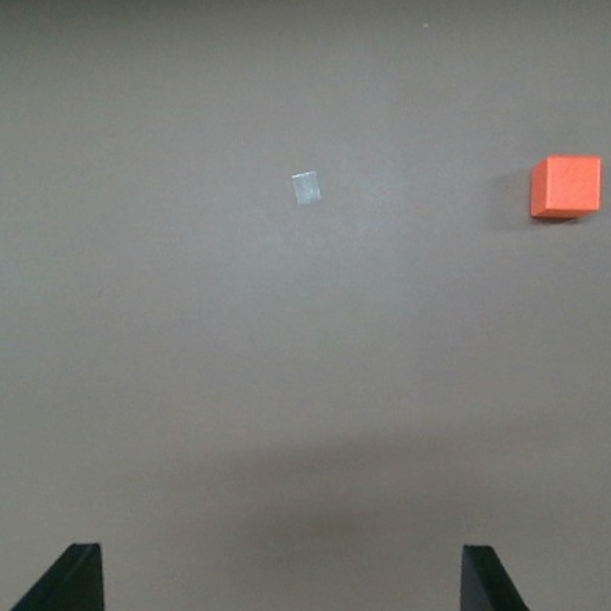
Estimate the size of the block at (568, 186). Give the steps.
True size ≈ 6.1 cm
Edges: (531, 186), (600, 186)
Apparent size = 600 - 531 = 69 px
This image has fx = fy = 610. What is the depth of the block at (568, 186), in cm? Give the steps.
Distance from the camera = focal length · true size / apparent size = 610 · 6.1 / 69 = 53.9 cm
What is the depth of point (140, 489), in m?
0.623
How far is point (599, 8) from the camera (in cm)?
58.8
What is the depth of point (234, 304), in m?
0.611
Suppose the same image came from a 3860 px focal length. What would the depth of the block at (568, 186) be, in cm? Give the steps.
Distance from the camera = focal length · true size / apparent size = 3860 · 6.1 / 69 = 341.2 cm
